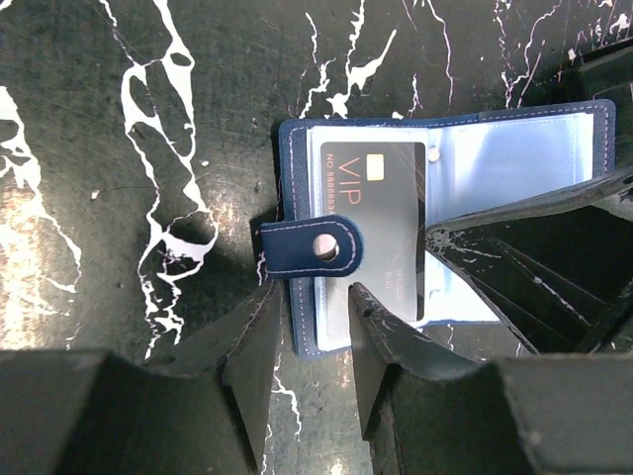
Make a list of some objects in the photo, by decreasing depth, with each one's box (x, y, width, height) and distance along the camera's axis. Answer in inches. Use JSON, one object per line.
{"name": "grey VIP card", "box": [317, 142, 108, 199], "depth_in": 6.6}
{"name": "blue leather card holder", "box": [260, 100, 355, 259], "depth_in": 5.6}

